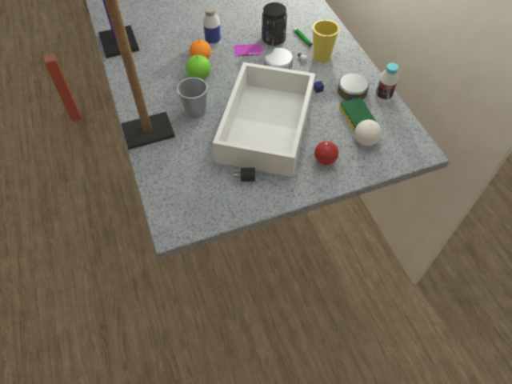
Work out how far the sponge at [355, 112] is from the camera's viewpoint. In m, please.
The estimated depth of the sponge at [355, 112] from the camera is 1.24 m.
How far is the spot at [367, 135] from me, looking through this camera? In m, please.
The z-distance from the camera to the spot at [367, 135] is 1.15 m.
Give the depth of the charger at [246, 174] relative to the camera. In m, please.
From the viewpoint of this photo, the charger at [246, 174] is 1.12 m away.
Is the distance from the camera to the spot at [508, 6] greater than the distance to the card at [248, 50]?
No.
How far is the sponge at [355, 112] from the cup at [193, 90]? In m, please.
Straight-line distance, the sponge at [355, 112] to the cup at [193, 90]: 0.44 m.
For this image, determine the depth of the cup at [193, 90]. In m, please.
Judging by eye, the cup at [193, 90] is 1.25 m from the camera.
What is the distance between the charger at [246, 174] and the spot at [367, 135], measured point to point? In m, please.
The charger at [246, 174] and the spot at [367, 135] are 0.32 m apart.
